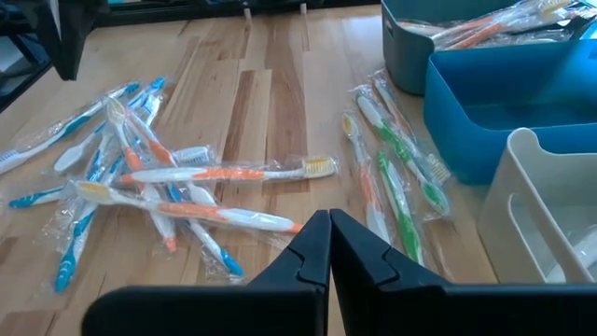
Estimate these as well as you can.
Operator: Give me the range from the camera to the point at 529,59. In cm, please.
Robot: about 30.2 centimeters
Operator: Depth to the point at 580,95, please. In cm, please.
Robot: about 31.6 centimeters
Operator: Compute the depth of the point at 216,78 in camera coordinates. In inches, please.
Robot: about 16.5 inches
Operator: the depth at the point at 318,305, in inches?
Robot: about 1.4 inches
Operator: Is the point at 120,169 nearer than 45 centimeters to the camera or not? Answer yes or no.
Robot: yes
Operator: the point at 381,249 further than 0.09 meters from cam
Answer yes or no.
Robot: no
